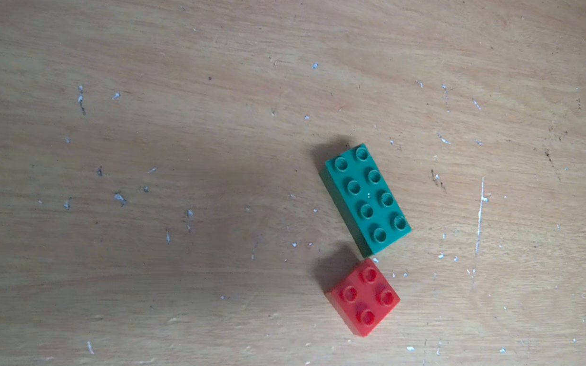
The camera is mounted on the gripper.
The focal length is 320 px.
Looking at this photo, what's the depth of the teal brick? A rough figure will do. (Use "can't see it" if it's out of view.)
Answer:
Roughly 203mm.
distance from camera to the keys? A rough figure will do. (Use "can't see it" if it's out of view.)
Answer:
can't see it
